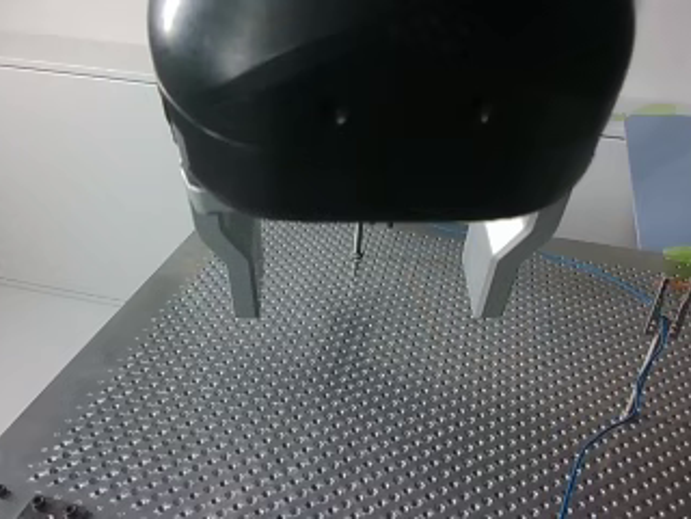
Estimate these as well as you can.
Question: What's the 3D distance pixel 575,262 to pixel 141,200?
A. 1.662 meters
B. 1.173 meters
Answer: B

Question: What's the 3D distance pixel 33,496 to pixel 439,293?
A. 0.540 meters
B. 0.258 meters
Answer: A

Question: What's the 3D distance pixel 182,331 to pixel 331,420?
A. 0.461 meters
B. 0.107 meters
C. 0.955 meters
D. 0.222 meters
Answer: D

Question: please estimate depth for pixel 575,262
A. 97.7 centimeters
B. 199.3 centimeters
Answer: A

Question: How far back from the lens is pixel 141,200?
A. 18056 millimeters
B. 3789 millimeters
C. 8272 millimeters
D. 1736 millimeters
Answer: D

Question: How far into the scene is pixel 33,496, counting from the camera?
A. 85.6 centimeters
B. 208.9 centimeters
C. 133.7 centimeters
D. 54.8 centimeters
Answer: D

